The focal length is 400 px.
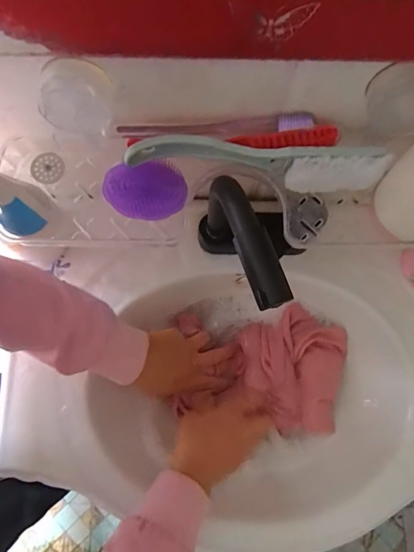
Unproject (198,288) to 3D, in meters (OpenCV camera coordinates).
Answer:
(-0.011, 0.018, 0.547)

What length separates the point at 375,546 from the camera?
3.694 feet

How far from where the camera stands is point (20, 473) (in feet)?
1.537

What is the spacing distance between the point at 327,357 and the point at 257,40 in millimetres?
394

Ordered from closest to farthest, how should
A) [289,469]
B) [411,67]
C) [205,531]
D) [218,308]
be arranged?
[411,67], [205,531], [289,469], [218,308]

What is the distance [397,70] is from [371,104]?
2.9cm

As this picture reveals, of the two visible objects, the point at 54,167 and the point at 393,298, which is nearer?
the point at 54,167

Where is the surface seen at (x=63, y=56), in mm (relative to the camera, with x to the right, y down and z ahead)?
(-106, -162, 294)

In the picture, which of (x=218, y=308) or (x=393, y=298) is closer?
(x=393, y=298)

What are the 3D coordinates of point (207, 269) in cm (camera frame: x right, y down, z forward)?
(0.0, -0.9, 51.8)

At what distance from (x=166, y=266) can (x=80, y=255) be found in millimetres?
117

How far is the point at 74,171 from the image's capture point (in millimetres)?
393

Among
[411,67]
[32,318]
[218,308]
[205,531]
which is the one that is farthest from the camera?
[218,308]

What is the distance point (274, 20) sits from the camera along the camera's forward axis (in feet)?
0.849

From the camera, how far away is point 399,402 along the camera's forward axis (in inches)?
19.58

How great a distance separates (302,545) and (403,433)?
0.175 metres

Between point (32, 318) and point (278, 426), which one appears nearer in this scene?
point (32, 318)

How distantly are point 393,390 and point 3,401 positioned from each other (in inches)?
19.32

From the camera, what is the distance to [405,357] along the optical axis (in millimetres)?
505

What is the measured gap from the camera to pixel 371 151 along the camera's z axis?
13.63 inches

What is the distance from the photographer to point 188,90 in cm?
33.7

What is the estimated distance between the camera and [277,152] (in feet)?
1.133

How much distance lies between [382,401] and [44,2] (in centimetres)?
53.2
